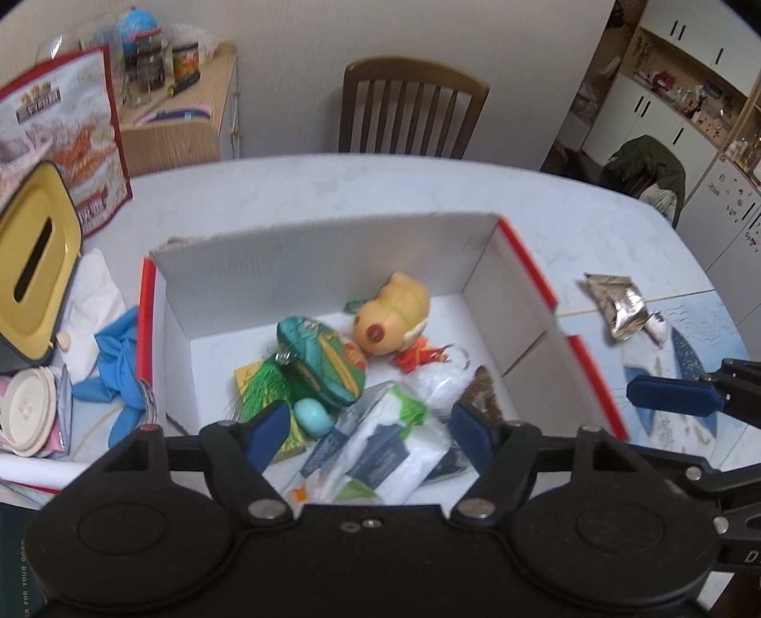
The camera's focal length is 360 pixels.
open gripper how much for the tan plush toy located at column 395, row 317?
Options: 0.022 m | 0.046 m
0.046 m
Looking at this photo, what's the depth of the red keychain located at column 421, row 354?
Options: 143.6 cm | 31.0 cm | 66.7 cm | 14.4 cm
31.0 cm
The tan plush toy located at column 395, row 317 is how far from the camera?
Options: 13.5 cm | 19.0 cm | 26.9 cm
26.9 cm
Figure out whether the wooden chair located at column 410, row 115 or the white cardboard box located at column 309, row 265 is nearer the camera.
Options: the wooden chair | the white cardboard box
the white cardboard box
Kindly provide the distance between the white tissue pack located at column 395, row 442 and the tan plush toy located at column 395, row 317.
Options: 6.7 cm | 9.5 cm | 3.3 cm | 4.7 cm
9.5 cm
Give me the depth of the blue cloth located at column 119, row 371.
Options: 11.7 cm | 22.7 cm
22.7 cm
